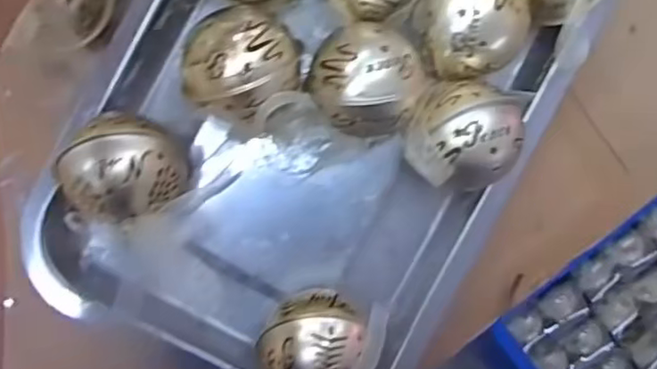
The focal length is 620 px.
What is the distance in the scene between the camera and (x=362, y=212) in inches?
13.17

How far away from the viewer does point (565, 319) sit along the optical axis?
784 mm

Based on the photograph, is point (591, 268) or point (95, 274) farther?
point (591, 268)

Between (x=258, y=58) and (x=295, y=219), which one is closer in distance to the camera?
(x=258, y=58)

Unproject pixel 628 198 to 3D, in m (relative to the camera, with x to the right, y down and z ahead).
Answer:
(0.170, 0.008, 0.345)

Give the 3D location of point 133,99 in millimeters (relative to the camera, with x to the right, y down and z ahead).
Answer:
(-98, -43, 319)

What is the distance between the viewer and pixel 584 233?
13.69 inches

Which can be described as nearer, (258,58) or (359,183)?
(258,58)

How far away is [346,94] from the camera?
0.285 meters

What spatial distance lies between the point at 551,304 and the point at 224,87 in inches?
25.55

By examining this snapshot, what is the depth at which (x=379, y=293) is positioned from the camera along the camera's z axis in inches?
13.14

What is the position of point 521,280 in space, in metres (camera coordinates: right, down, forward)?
(0.109, 0.054, 0.346)

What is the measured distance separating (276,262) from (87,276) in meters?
0.098

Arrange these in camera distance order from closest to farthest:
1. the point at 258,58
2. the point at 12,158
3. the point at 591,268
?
the point at 258,58 < the point at 12,158 < the point at 591,268

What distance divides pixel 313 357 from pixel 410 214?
0.323ft

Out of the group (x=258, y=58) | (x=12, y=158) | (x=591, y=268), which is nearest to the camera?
(x=258, y=58)

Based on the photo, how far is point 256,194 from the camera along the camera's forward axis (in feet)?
1.089

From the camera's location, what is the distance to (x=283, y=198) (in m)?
0.331

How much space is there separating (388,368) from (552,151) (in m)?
0.150

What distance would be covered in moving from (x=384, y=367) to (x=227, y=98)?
0.162 metres

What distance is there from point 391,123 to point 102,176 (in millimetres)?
131

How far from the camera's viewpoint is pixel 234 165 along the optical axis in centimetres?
33.1

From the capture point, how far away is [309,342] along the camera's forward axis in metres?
0.286
